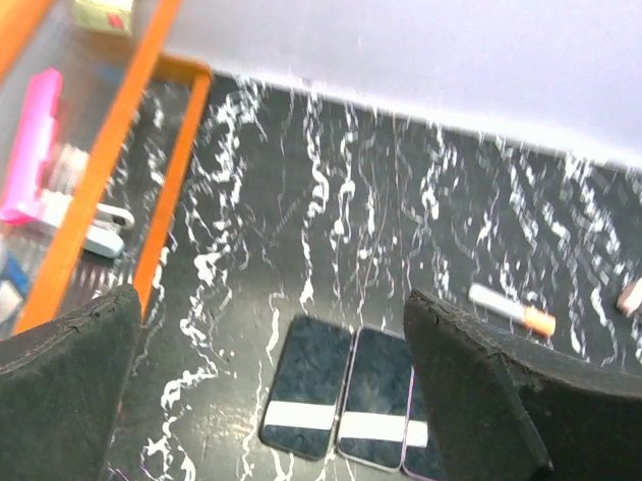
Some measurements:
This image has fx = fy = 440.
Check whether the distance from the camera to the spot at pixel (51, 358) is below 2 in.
No
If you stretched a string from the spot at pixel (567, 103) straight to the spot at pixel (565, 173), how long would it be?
4.7 in
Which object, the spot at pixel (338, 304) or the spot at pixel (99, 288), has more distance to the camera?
The spot at pixel (338, 304)
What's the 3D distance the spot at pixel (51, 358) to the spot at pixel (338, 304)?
18.1 in
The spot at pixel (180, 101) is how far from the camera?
24.3 in
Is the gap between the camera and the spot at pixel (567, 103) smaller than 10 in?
No
